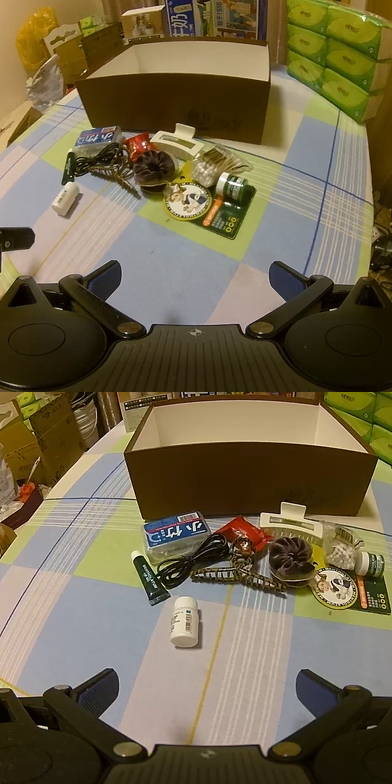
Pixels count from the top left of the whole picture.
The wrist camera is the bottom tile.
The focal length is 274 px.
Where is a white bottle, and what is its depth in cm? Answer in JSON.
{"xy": [185, 626], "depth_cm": 27.7}
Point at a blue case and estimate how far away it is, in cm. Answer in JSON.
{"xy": [176, 532], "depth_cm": 33.4}
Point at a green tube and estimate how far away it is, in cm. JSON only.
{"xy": [150, 579], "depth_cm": 32.7}
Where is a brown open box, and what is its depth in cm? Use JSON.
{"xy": [249, 479], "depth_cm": 34.4}
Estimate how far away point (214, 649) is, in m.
0.29
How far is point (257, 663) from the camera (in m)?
0.28
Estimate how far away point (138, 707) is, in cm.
26.0
